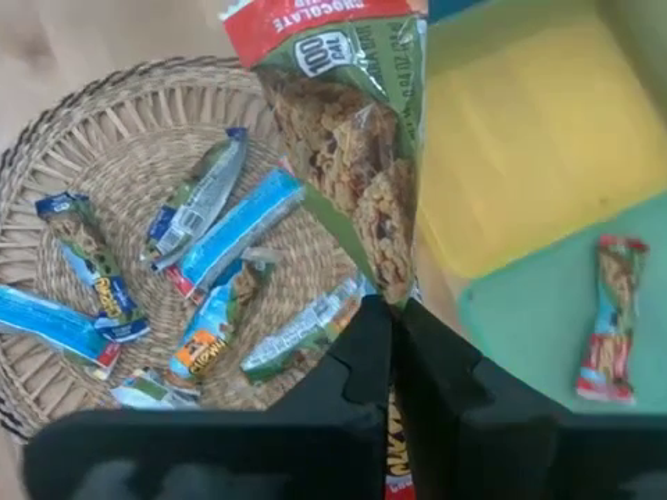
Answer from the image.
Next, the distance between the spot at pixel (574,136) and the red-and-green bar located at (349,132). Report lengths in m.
0.378 meters
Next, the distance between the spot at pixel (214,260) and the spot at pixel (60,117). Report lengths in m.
0.214 meters
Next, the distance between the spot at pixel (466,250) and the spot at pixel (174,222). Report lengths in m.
0.250 meters
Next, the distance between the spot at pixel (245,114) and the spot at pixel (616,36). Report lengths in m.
0.351 meters
